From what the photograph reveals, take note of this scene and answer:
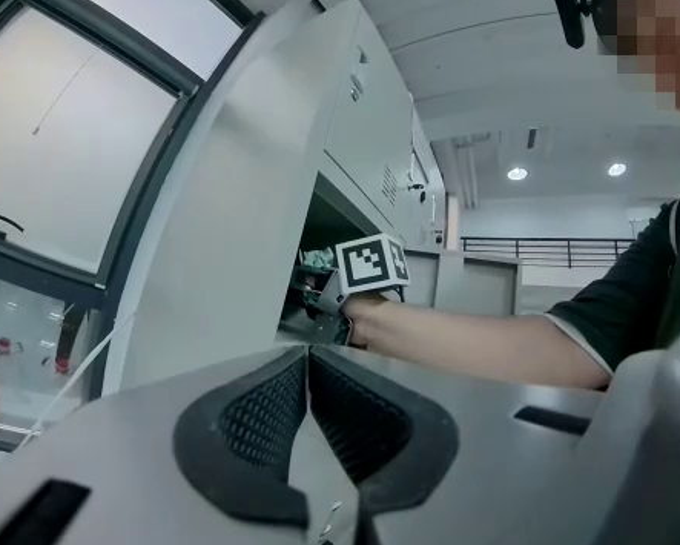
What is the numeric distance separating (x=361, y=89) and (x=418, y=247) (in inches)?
11.96

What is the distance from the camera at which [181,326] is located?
10.60 inches

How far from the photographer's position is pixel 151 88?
1.630ft

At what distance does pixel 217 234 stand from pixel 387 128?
390mm

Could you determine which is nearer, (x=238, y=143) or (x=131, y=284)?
(x=238, y=143)

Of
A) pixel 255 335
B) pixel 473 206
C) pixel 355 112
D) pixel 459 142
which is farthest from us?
pixel 473 206

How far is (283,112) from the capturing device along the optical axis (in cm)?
27.3

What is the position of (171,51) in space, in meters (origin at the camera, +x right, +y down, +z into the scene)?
(-0.650, -0.881, 0.516)

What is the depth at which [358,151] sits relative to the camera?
0.33m

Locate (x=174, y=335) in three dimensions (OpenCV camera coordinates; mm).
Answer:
(-228, 97, 275)

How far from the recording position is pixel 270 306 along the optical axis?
0.700 ft

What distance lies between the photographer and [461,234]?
6.50 metres

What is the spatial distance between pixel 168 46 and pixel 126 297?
1000mm

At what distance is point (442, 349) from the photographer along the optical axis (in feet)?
0.89

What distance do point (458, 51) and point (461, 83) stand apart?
273 millimetres

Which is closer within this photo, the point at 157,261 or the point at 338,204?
the point at 338,204

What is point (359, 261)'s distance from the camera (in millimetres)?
289

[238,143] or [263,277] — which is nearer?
[263,277]

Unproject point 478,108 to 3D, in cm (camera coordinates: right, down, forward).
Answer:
(102.9, -110.5, 131.2)

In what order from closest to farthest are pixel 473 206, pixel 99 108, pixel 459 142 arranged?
1. pixel 99 108
2. pixel 459 142
3. pixel 473 206

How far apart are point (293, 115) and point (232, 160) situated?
0.13 meters

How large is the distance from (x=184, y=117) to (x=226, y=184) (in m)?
0.65

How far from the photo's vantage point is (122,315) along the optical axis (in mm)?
527
